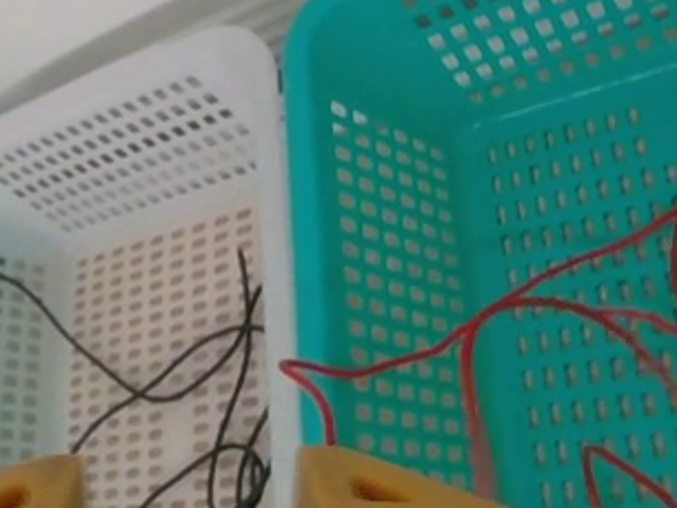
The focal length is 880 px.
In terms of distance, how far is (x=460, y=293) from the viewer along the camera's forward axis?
0.408 metres

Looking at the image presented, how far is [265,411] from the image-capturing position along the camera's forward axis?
443 millimetres

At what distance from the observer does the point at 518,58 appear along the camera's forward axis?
40.2 cm

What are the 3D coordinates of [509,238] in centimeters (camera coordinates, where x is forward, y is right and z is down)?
(41.5, 7.6, -0.8)

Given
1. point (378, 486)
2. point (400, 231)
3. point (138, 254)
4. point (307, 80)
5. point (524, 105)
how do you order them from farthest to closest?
point (138, 254) > point (524, 105) > point (400, 231) > point (307, 80) > point (378, 486)

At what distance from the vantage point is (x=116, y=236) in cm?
53.3

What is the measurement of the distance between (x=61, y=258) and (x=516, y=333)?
29.4 cm

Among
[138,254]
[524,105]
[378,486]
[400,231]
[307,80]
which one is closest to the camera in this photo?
[378,486]

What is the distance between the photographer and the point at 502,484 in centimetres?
38.5

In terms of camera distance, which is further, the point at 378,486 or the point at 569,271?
the point at 569,271

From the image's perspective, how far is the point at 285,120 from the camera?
14.40 inches

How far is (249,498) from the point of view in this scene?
17.10 inches

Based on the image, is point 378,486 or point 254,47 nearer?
point 378,486

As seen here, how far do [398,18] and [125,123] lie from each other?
0.161 meters

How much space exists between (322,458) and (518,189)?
340 mm

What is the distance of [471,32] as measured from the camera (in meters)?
0.387

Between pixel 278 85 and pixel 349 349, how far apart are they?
119 millimetres

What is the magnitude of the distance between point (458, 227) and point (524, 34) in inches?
3.61

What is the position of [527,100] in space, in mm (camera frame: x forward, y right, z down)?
(421, 86, -72)

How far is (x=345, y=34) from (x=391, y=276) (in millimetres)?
105

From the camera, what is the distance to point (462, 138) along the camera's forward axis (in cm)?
43.4

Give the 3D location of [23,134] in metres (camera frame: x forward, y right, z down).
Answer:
(0.464, -0.175, -0.066)

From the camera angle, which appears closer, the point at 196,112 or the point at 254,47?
the point at 254,47
